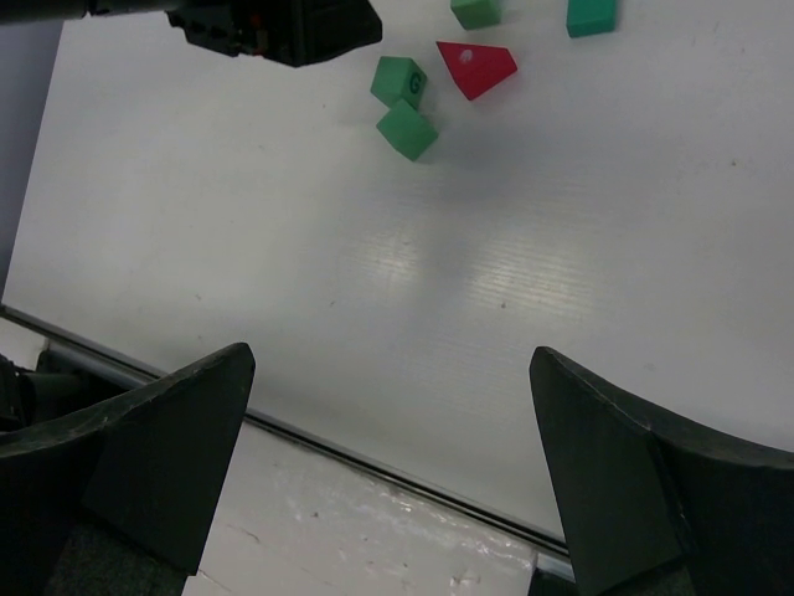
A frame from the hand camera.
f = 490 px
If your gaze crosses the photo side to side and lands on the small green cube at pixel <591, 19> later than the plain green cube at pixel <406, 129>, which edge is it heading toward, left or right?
right
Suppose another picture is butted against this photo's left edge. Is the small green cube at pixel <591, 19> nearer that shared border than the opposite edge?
no
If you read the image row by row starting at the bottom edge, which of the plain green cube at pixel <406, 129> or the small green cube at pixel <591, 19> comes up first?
the plain green cube
